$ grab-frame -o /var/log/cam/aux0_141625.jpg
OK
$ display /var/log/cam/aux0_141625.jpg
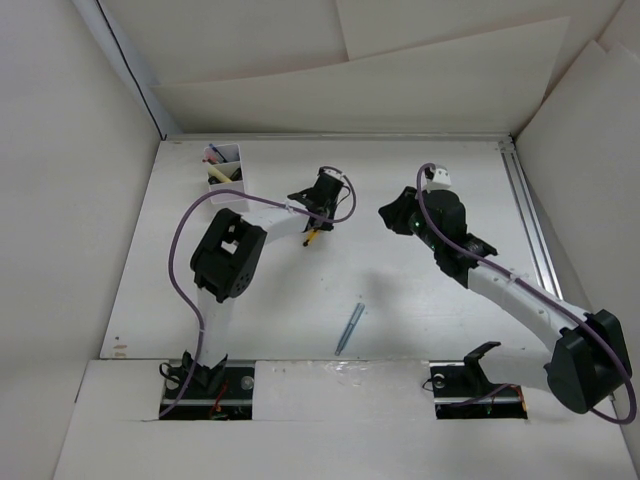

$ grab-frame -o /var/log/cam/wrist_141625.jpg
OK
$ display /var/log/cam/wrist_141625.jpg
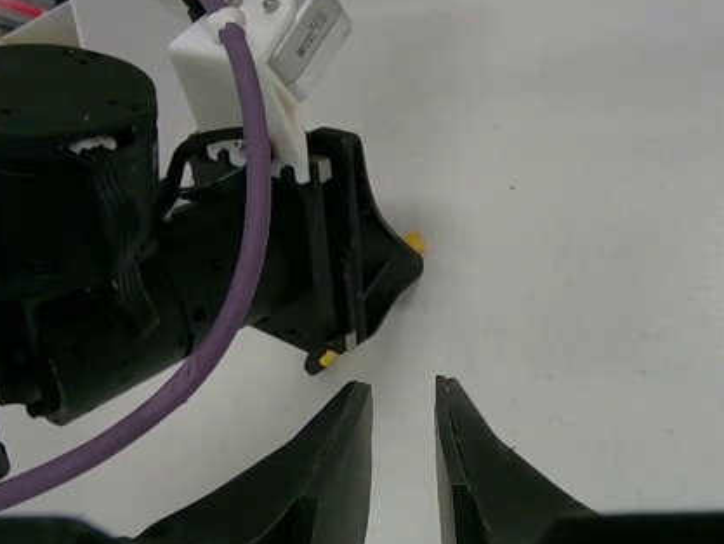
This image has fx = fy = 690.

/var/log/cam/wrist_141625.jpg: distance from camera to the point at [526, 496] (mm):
80
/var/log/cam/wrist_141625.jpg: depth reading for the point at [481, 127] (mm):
388
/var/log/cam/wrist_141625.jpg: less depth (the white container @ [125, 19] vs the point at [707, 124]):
point at [707, 124]
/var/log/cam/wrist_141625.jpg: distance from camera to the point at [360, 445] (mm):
115
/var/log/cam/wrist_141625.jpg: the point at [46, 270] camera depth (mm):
200
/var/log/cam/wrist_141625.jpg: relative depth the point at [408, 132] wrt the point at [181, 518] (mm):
341
